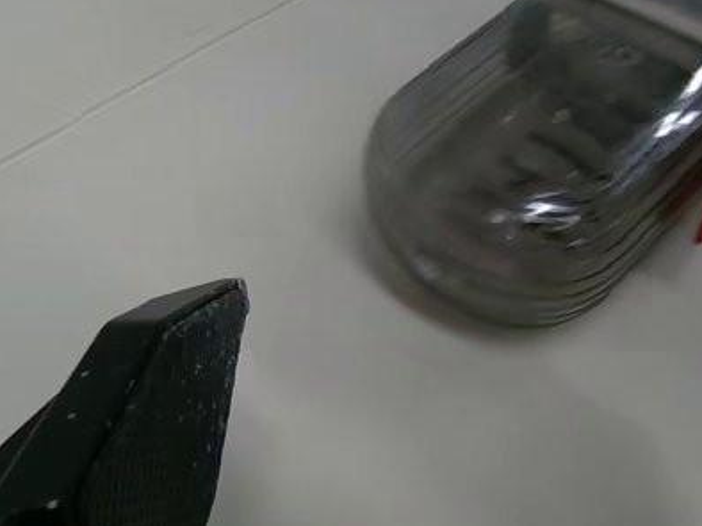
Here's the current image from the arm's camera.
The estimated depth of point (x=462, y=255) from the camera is 13.7 centimetres.
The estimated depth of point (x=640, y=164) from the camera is 13.6 centimetres.
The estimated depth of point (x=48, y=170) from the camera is 19.6 centimetres.
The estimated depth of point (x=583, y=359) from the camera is 15.0 centimetres.
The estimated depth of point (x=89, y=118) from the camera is 21.1 centimetres.
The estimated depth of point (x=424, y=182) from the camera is 14.0 centimetres.
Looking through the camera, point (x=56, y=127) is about 20.9 centimetres away.
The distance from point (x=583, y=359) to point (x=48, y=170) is 14.6 centimetres.
